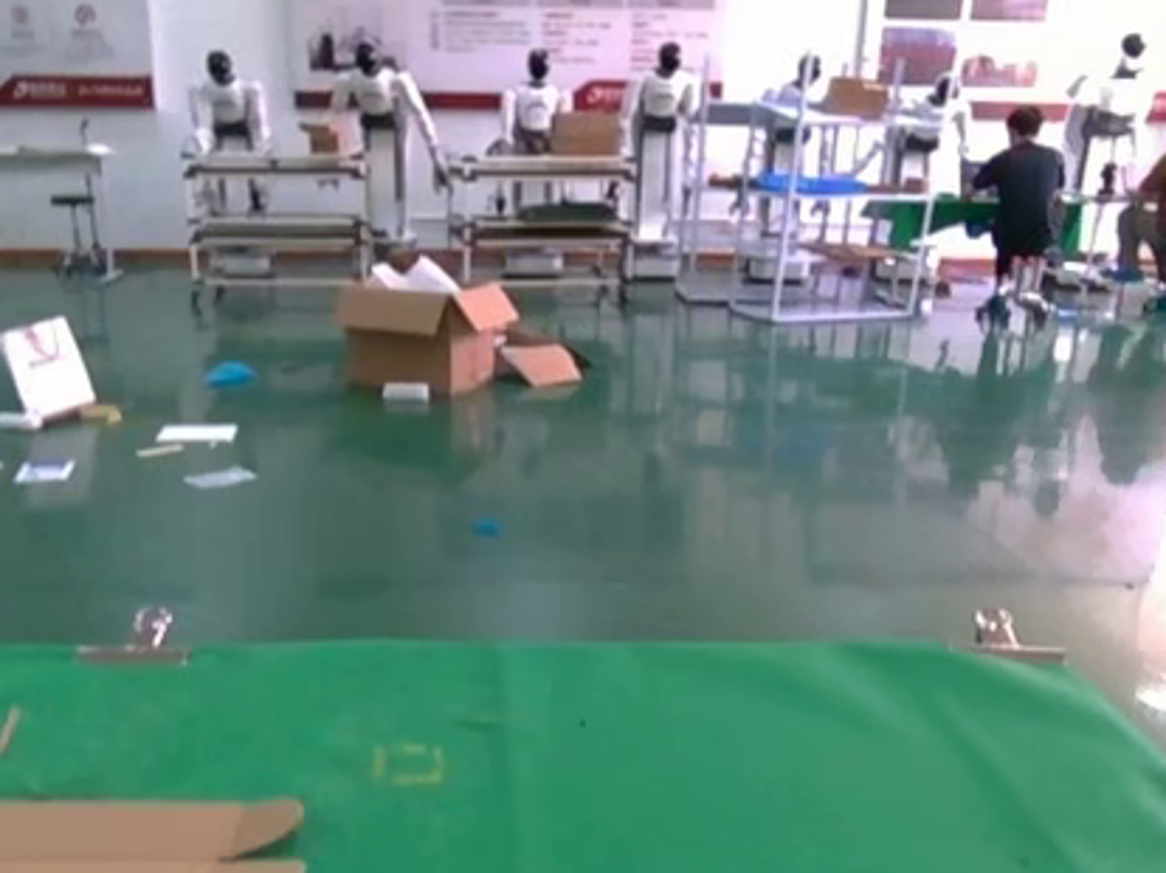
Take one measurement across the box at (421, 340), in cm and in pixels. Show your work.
Actual size ≈ 57.8 cm
Edges: (347, 340), (494, 340)
Size in pixels = 494 - 347 = 147 px
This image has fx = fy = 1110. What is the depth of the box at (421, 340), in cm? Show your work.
Distance from the camera = focal length * actual size / size in pixels = 1110 * 57.8 / 147 = 436.4 cm
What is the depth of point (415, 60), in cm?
643.0
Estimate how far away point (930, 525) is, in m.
3.35
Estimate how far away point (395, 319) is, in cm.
421.9
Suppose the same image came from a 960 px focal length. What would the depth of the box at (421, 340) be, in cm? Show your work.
Distance from the camera = focal length * actual size / size in pixels = 960 * 57.8 / 147 = 377.5 cm
